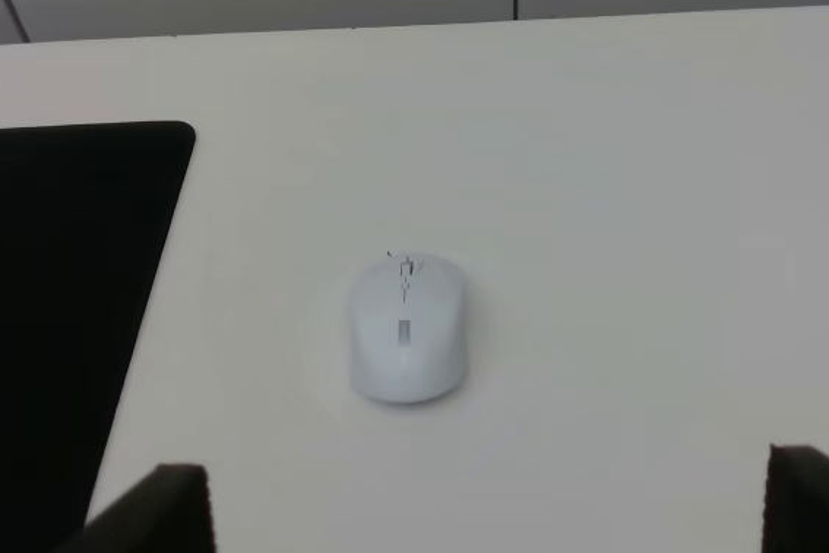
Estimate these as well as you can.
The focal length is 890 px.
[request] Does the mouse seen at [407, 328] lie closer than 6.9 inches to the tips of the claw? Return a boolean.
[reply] false
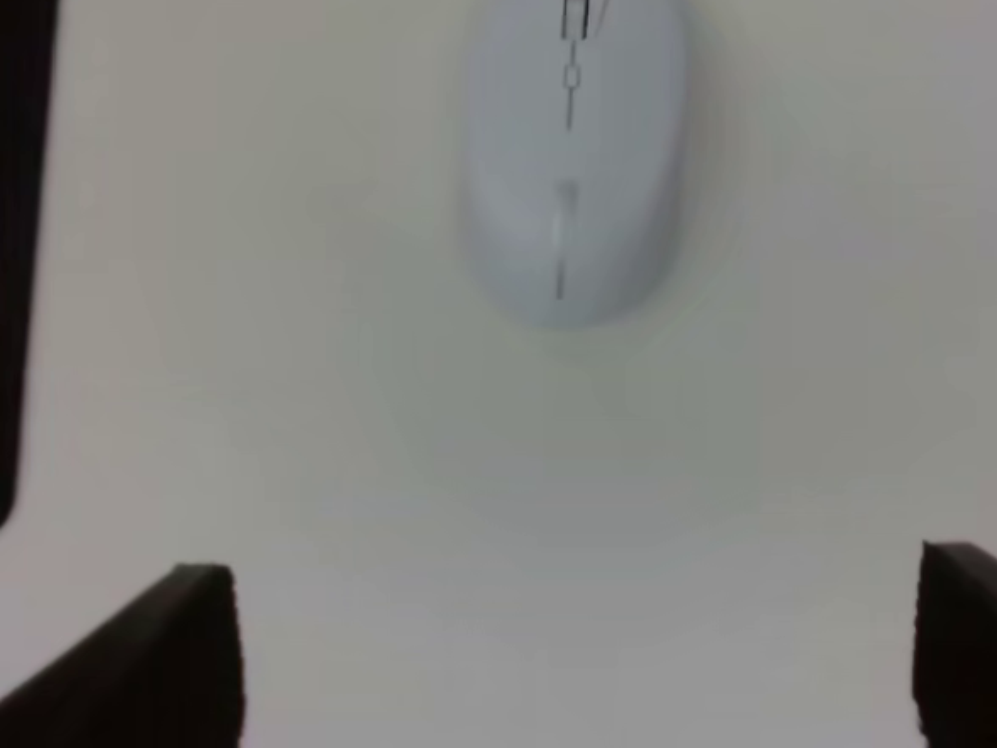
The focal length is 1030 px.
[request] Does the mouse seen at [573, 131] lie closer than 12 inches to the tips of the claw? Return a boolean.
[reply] true
